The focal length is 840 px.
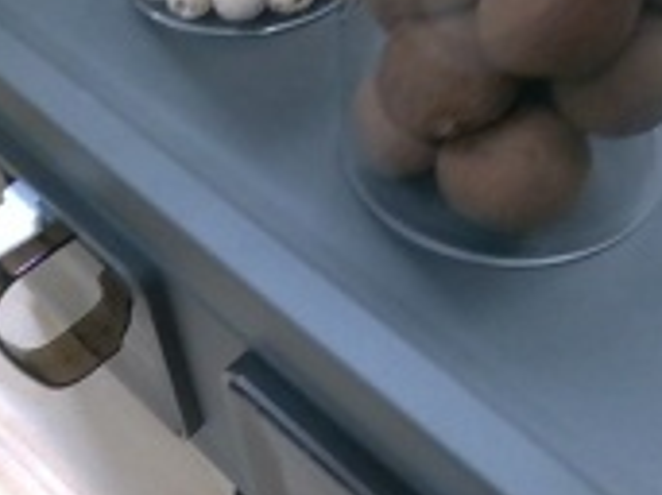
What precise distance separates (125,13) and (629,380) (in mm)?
138

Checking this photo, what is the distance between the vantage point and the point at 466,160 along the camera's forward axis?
5.59 inches

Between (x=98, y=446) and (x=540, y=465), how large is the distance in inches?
7.47

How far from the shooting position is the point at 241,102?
0.184 m

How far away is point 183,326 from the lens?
0.551 feet

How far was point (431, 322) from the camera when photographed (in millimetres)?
154

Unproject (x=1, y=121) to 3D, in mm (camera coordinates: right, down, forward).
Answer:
(-70, -27, 175)

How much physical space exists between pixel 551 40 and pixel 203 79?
0.090 m

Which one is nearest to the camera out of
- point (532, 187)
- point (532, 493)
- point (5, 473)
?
point (532, 493)

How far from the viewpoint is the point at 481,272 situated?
0.160 metres

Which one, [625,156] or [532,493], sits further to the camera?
[625,156]

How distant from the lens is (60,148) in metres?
0.157

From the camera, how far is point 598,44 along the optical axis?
12.3 centimetres

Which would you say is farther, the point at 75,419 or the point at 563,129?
the point at 75,419

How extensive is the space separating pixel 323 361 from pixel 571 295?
55 millimetres

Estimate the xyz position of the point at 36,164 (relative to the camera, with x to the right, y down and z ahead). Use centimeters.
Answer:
(-6.1, -1.7, 17.2)

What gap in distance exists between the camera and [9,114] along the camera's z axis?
0.548 feet

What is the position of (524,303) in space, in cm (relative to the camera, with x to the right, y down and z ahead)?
(3.5, 1.0, 15.7)

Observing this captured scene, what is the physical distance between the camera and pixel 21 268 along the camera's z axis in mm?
181

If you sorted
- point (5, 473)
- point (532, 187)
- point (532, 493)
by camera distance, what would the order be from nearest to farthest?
point (532, 493)
point (532, 187)
point (5, 473)

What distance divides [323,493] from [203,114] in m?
0.084

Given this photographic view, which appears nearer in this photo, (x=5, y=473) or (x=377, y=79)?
(x=377, y=79)
